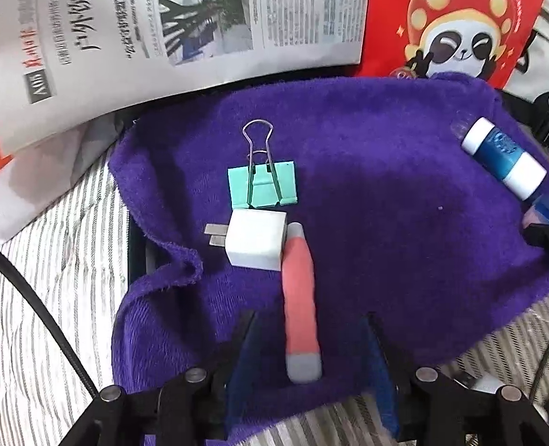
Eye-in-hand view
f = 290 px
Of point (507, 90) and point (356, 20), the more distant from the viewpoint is point (507, 90).
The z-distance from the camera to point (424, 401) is six centimetres.
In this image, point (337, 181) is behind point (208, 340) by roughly five centimetres.
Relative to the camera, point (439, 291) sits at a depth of fifteen centimetres.
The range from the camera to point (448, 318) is fourteen centimetres.
